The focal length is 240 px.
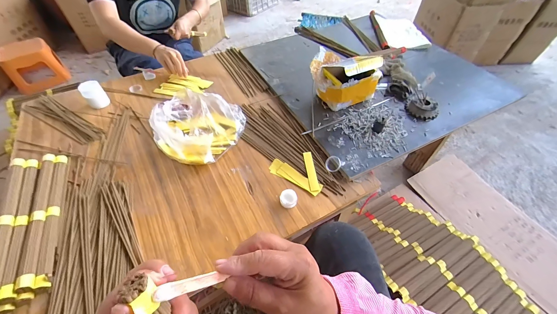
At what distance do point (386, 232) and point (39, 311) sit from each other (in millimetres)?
873

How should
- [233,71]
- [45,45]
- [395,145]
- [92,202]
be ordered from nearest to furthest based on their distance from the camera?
[92,202] < [395,145] < [233,71] < [45,45]

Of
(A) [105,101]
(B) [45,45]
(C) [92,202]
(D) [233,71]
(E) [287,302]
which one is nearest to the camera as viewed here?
(E) [287,302]

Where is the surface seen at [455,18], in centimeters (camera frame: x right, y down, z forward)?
(105.6, -82.3, 145.4)

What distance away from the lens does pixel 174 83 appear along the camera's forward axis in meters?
0.824

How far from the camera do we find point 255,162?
0.612 m

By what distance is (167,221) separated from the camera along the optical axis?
514 mm

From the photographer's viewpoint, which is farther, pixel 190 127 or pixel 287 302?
pixel 190 127

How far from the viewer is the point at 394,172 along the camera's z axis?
3.647 ft

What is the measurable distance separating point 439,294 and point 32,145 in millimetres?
1167

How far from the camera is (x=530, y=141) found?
4.035 ft

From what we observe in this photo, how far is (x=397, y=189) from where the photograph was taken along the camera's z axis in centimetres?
103.8

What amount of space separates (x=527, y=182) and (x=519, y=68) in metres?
1.263

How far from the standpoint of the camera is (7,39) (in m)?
1.476

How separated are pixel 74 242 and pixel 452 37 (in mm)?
2020

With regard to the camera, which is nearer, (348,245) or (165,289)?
(165,289)

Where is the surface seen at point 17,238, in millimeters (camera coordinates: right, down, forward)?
(-479, 150, 449)

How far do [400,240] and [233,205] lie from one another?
0.571m

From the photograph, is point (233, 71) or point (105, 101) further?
point (233, 71)

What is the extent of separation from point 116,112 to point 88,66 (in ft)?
4.320

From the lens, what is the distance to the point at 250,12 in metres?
2.206

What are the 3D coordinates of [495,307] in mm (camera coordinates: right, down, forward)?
(616, 426, 691)

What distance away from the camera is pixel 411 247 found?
757mm
